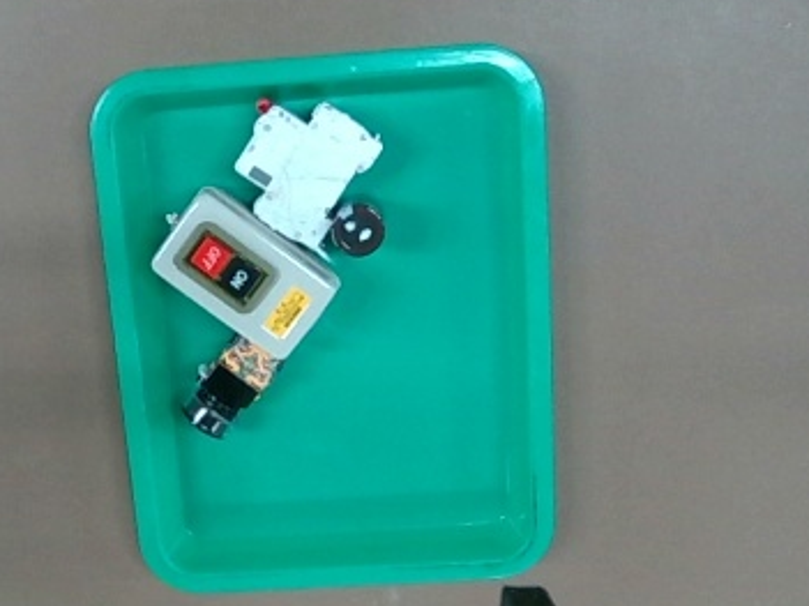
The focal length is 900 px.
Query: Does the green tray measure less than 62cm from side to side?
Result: yes
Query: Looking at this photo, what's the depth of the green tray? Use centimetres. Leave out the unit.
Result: 58.0
